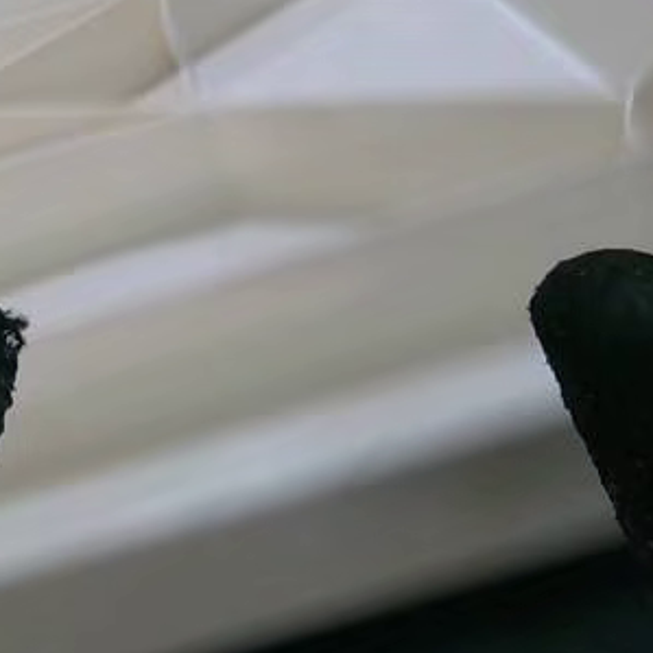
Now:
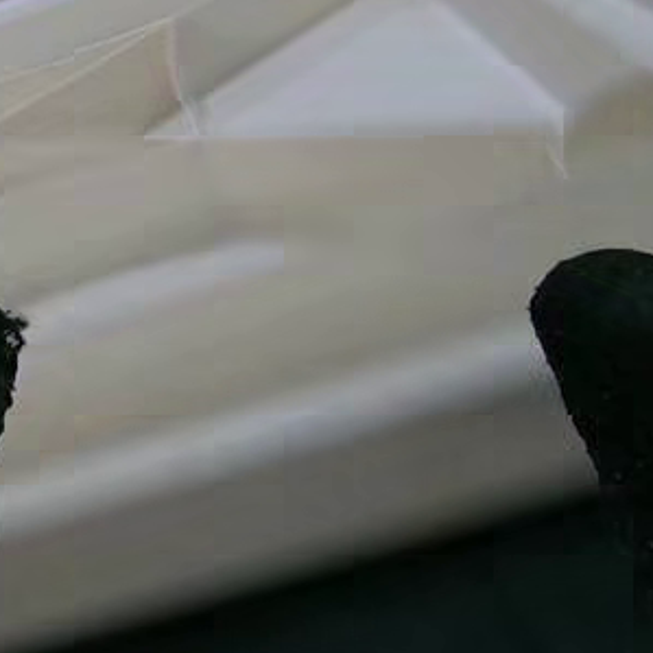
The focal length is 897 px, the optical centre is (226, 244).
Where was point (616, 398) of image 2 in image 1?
on the gripper
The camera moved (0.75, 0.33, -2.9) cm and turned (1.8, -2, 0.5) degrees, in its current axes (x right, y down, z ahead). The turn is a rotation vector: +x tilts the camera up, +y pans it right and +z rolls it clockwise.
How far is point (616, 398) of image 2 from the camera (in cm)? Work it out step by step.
Same point in image 1: it moves with the camera, so can't triangulate
Depth by eye ≈ 8.5 cm
